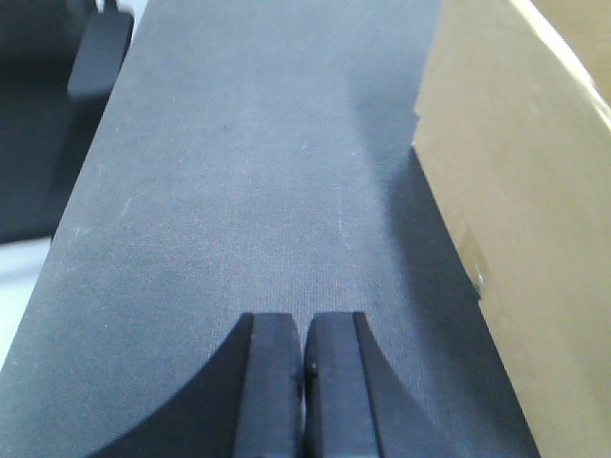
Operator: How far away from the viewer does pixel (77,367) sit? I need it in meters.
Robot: About 0.338 m from the camera.
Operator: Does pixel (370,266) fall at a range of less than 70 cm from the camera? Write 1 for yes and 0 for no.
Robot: 1
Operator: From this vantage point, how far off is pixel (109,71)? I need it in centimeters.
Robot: Its depth is about 78.6 cm.
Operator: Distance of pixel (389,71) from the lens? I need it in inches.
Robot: The camera is 22.0 in from pixel (389,71).
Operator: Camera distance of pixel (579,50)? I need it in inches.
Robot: Roughly 16.3 in from the viewpoint.
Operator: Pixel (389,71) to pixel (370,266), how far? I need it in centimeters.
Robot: That's roughly 27.7 cm.
